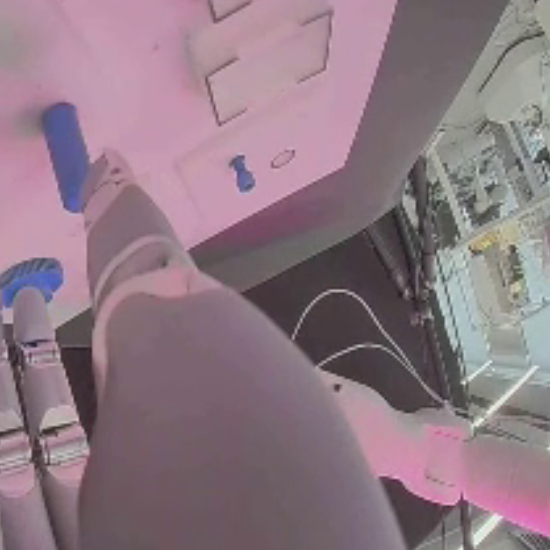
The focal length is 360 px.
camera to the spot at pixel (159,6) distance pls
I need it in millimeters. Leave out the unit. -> 134
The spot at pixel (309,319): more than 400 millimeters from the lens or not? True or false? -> True.
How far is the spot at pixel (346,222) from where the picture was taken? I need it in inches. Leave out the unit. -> 26.5
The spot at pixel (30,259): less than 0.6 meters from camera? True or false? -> True.
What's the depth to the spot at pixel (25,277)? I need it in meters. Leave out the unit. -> 0.224
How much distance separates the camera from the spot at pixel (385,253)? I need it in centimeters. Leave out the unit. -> 85.0
